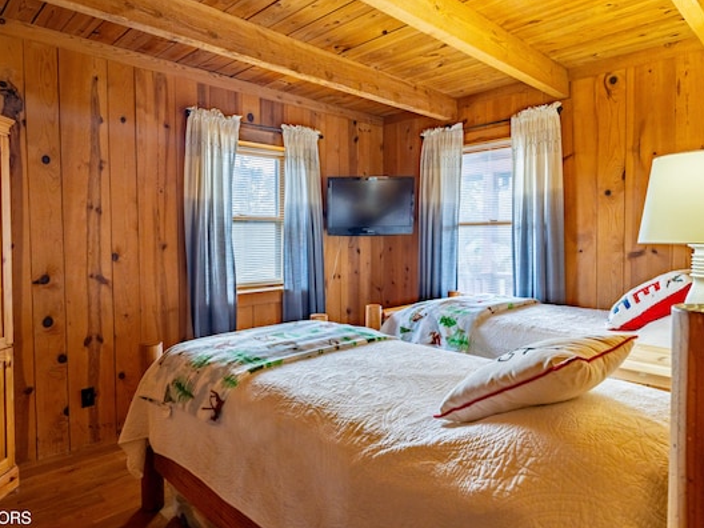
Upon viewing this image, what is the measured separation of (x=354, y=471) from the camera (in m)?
1.19

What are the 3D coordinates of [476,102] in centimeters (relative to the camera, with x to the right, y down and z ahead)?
(104, -136, 385)

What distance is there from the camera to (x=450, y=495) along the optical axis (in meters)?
1.03

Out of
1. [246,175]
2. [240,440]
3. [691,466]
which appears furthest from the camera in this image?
[246,175]

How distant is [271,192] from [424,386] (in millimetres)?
2556

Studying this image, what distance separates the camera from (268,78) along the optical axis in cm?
335

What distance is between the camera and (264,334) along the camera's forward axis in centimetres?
226

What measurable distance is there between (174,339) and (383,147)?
2707mm

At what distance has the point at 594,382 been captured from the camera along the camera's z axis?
1248 millimetres

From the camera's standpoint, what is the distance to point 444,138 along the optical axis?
4000 mm

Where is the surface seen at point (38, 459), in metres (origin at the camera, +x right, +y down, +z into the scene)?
(-1.80, 1.12, 2.57)

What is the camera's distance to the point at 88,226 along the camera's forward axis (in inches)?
108

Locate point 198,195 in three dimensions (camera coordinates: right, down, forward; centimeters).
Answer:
(-107, -48, 311)

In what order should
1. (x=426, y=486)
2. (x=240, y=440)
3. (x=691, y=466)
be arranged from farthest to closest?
1. (x=240, y=440)
2. (x=426, y=486)
3. (x=691, y=466)

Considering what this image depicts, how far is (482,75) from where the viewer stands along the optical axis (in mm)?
3451

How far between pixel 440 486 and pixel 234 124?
292cm

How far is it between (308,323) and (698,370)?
199cm

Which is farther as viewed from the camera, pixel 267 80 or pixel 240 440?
pixel 267 80

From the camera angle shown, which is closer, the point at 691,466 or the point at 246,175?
the point at 691,466

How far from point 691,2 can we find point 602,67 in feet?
3.96

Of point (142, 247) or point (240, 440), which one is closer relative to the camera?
point (240, 440)

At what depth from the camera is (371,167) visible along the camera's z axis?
14.7 feet

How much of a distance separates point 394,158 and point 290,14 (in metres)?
2.17
